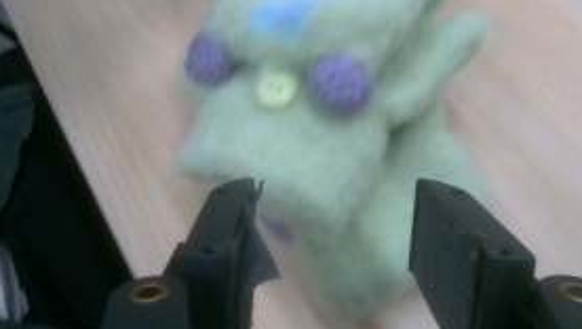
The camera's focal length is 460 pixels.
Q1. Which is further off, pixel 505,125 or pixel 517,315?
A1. Pixel 505,125.

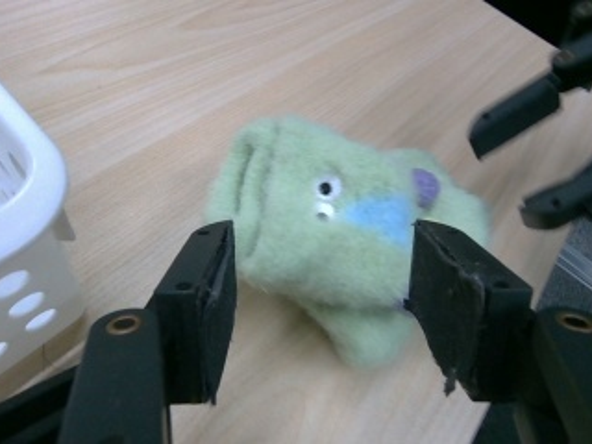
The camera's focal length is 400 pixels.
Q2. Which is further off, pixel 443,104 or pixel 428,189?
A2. Pixel 443,104.

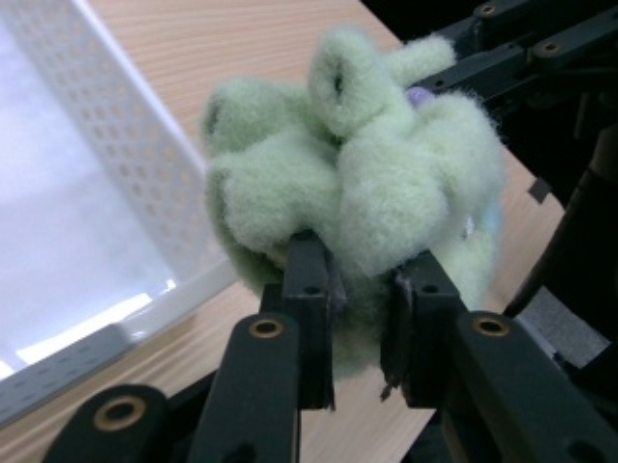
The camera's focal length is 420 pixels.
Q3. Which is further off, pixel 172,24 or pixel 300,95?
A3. Pixel 172,24.

